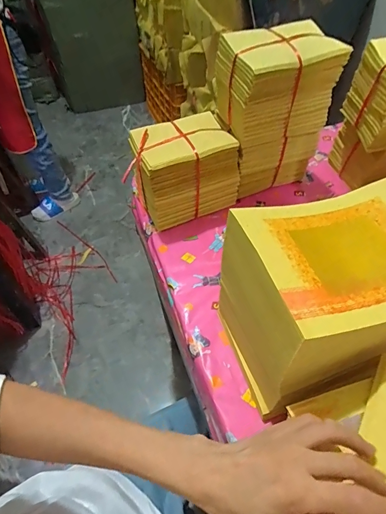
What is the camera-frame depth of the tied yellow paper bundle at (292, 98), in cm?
62.8
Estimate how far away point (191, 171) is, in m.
0.582
